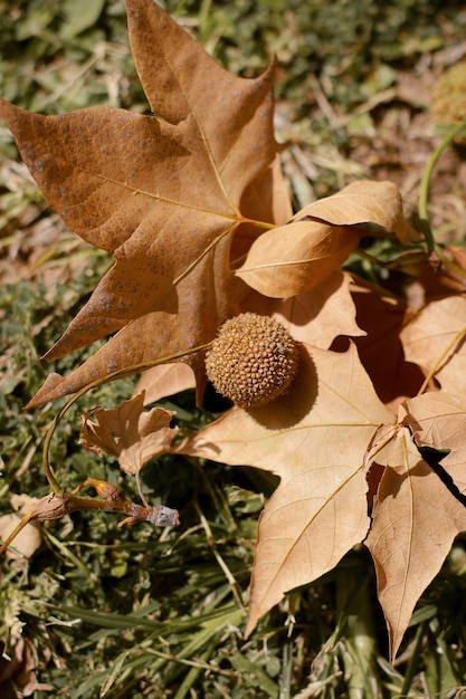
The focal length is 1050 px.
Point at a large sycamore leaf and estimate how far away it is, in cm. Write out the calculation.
Pixel: (305, 469)
Edges: (249, 632), (325, 351)
Apparent span = sqrt((325 - 249)^2 + (632 - 351)^2) = 291 px
Real span ≈ 9.2 cm
Depth = focal length * real span / apparent span = 1050 * 9.2 / 291 = 33.2 cm
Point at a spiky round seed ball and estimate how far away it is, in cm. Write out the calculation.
Pixel: (251, 360)
Edges: (228, 396), (277, 322)
Apparent span = sqrt((277 - 228)^2 + (396 - 322)^2) = 89 px
Real span ≈ 2.8 cm
Depth = focal length * real span / apparent span = 1050 * 2.8 / 89 = 33.0 cm
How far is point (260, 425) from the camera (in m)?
0.34
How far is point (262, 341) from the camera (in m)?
0.33
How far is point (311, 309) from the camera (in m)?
0.35
